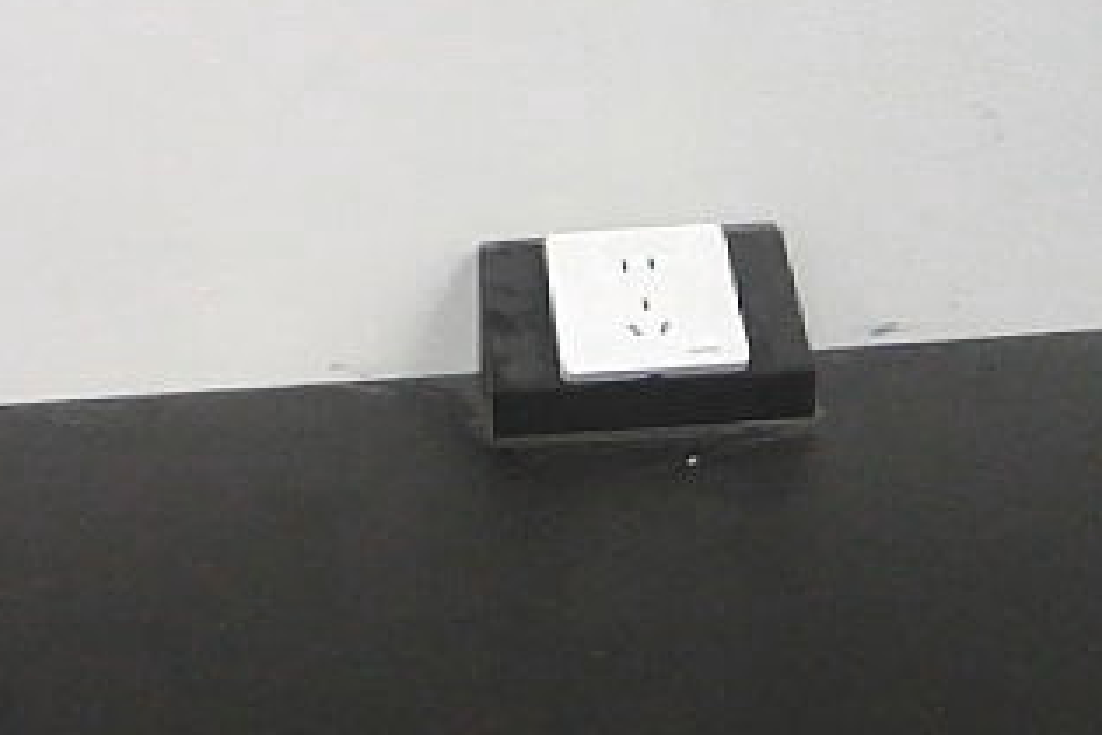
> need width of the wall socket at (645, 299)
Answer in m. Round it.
0.08
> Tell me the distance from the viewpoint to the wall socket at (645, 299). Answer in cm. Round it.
80
